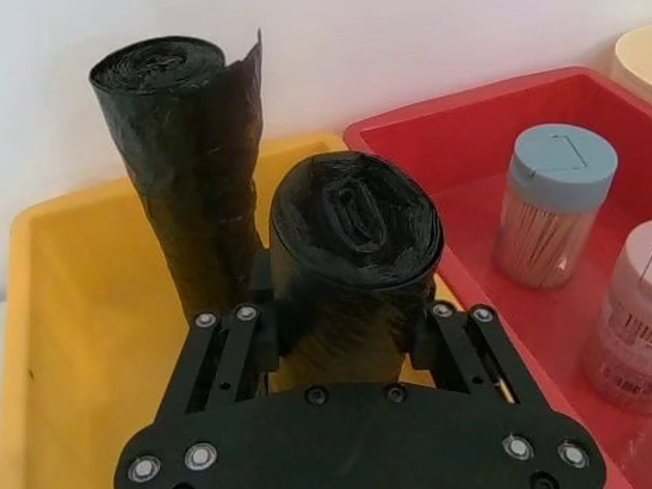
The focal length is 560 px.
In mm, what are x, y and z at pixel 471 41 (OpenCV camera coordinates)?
(92, -128, 341)

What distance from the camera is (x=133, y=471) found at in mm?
100

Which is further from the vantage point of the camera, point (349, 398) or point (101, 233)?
point (101, 233)

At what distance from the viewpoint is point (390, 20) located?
1.029 feet

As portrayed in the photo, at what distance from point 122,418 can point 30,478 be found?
8.2 cm

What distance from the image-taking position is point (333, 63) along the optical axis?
31.9 cm

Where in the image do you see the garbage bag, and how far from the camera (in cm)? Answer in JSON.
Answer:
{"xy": [355, 227], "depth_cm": 13.8}

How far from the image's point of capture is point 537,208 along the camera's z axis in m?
0.273

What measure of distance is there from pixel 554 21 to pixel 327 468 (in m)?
0.347

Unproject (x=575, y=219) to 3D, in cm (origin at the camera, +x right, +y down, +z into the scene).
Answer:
(12.4, -1.3, 27.1)

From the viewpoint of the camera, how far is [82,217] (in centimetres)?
29.6

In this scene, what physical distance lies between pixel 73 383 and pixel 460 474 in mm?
232

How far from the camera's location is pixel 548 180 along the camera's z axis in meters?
0.259

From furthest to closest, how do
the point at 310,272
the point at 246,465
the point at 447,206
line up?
the point at 447,206 → the point at 310,272 → the point at 246,465

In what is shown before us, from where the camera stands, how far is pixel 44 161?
300 millimetres

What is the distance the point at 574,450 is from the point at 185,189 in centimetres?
15.1

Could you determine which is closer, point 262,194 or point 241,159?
point 241,159

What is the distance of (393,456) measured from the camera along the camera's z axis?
10.1 cm
